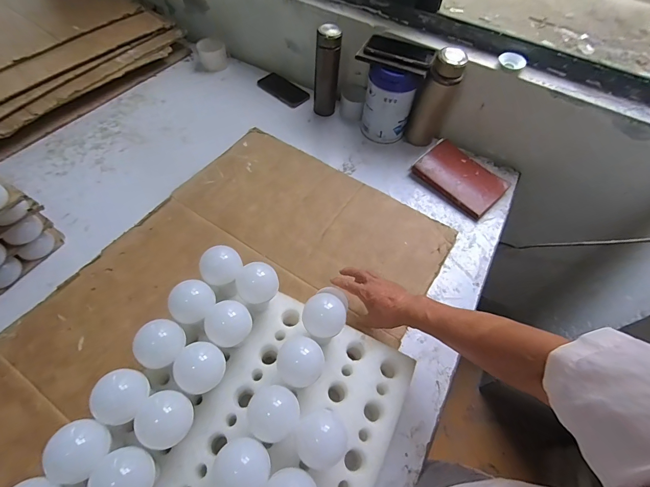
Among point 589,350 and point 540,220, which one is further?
point 540,220

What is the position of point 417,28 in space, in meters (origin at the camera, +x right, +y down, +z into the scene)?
(0.229, -0.535, 0.849)

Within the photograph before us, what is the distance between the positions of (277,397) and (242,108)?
0.838 m

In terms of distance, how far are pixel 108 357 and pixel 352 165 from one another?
0.681m

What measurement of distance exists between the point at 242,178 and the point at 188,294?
16.40 inches

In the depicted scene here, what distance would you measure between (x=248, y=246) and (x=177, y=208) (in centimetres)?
20.1

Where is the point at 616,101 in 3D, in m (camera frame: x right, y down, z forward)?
(0.627, -0.306, 0.735)

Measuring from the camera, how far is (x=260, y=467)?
0.403 metres

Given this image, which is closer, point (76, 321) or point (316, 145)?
point (76, 321)

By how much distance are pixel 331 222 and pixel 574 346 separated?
52.8cm

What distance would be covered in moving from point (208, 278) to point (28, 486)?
30.5cm

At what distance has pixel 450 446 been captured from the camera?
1.221 m

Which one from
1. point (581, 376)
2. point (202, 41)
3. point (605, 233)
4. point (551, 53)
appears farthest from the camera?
point (202, 41)

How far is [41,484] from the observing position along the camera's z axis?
1.276 feet

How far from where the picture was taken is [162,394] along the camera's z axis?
44.2cm

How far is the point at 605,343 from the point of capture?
1.074 ft

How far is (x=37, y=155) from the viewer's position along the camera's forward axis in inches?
33.77

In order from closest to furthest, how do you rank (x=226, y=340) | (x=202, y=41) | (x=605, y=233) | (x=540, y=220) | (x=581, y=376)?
1. (x=581, y=376)
2. (x=226, y=340)
3. (x=605, y=233)
4. (x=540, y=220)
5. (x=202, y=41)

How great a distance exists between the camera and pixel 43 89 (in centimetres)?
90.1

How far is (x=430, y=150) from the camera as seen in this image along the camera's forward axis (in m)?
0.890

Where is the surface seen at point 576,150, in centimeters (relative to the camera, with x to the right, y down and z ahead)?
(60.5, -22.4, 82.0)

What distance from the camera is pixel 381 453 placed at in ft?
1.591
